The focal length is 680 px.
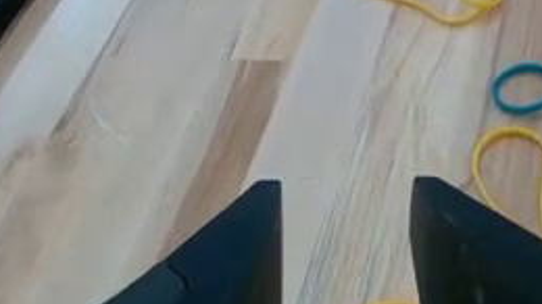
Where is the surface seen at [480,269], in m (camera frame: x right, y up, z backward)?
(0.024, -0.013, -0.079)

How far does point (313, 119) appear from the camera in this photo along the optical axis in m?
0.314

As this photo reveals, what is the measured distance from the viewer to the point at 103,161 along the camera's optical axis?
351 millimetres

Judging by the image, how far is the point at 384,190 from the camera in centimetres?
27.9

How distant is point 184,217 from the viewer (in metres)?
0.312

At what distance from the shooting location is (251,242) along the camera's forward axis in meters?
0.083

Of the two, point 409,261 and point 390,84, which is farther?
point 390,84

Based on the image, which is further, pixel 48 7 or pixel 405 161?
pixel 48 7

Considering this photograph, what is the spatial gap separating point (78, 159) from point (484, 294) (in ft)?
1.013

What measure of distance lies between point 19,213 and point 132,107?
78 mm

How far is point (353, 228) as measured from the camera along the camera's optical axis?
27.6cm

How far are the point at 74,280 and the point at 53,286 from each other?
0.011m

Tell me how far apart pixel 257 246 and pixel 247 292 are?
0.011 meters

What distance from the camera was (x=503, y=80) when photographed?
0.286m

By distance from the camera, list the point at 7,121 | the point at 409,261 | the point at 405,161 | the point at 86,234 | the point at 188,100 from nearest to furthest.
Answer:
the point at 409,261 < the point at 405,161 < the point at 86,234 < the point at 188,100 < the point at 7,121

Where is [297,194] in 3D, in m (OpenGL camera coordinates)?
(0.011, -0.018, -0.295)

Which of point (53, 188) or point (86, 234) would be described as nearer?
point (86, 234)

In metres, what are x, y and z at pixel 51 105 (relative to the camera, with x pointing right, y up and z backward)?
(-0.127, 0.028, -0.393)

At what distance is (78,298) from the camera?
0.310m

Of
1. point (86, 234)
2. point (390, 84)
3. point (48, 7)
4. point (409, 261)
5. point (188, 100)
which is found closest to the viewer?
point (409, 261)

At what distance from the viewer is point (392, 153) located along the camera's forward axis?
0.945ft

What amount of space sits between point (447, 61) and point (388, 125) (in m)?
0.041

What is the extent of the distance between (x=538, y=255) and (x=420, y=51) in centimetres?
24.5
